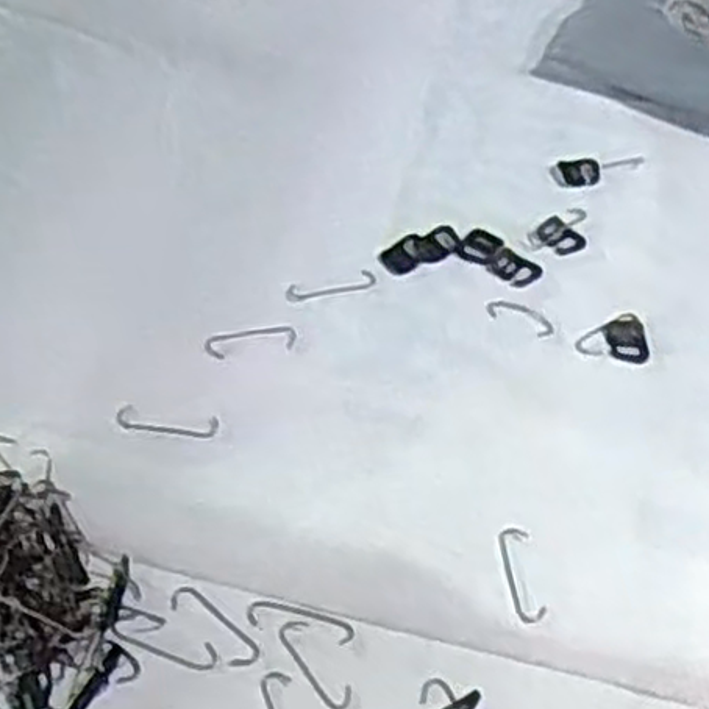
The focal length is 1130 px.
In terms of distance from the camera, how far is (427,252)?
579 mm

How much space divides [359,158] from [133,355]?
0.188 m

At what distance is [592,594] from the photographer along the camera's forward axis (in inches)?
17.94

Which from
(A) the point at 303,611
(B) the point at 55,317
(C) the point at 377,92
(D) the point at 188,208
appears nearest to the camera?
(A) the point at 303,611

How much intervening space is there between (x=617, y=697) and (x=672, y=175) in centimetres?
32.0

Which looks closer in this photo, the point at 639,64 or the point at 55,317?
the point at 55,317

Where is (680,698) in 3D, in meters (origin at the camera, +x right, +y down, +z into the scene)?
(0.122, 0.130, 0.428)

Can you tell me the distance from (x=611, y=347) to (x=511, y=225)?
3.54 inches

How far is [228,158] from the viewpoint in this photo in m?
0.614

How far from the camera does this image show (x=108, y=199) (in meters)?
0.573

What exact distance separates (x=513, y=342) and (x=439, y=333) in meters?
0.036

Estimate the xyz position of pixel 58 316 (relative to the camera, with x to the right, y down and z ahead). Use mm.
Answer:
(-137, -18, 519)

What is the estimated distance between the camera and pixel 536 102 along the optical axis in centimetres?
67.9

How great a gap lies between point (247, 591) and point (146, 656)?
48 mm

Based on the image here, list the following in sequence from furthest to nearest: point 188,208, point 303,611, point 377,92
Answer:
1. point 377,92
2. point 188,208
3. point 303,611

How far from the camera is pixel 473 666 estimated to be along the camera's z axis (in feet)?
1.410

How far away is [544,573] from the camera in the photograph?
460mm

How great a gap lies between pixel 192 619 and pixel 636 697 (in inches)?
6.71

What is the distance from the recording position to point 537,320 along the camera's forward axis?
0.559 meters

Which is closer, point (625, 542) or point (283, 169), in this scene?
point (625, 542)

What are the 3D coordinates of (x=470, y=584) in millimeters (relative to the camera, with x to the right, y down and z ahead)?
(47, 93, 455)

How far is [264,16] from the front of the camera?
71.1cm

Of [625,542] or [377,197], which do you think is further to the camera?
[377,197]
